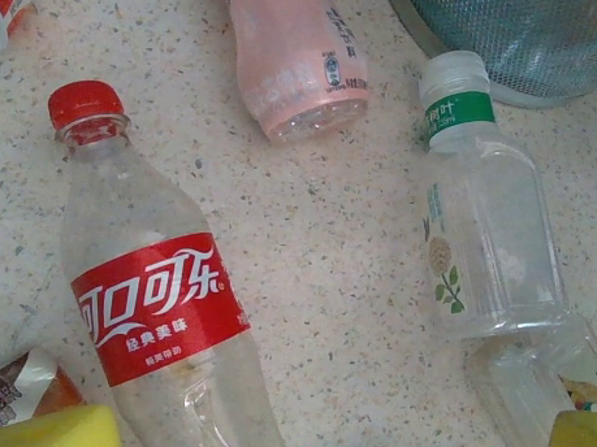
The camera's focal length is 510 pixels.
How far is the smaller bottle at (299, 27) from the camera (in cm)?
25.5
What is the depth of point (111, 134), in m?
0.221
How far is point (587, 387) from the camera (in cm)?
25.2
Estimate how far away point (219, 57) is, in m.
0.285
